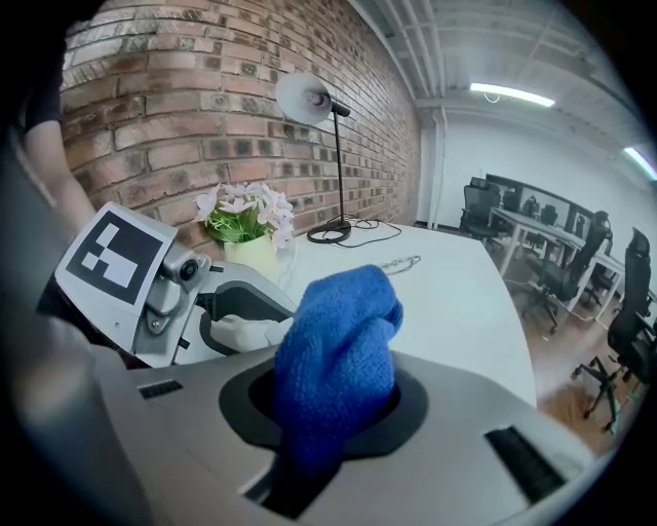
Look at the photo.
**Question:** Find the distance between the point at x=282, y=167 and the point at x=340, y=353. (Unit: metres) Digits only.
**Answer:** 0.505

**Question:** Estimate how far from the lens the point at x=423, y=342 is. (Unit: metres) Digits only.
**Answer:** 0.160

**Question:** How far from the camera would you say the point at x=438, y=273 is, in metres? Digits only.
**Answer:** 0.286

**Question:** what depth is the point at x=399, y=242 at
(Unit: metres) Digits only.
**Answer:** 0.445

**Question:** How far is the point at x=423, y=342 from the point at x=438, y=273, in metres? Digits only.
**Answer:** 0.187

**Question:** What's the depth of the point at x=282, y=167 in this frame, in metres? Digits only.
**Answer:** 0.420

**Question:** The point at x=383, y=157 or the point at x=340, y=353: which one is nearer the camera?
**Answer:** point at x=340, y=353

